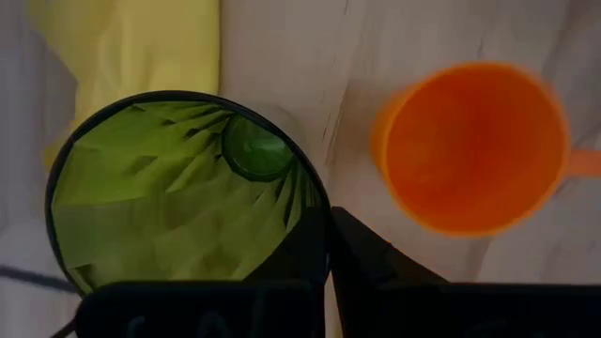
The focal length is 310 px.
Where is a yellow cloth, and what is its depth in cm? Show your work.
Position in the image: (136, 46)
Opposite edges: (68, 67), (218, 67)
Size in pixels = 218 - 68 = 150 px
Real size ~ 10.4 cm
Distance = focal length * real size / size in pixels = 310 * 10.4 / 150 = 21.5 cm
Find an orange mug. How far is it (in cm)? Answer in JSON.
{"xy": [474, 158], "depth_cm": 21.5}
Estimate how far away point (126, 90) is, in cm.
20.9
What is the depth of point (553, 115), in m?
0.142
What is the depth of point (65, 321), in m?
0.298
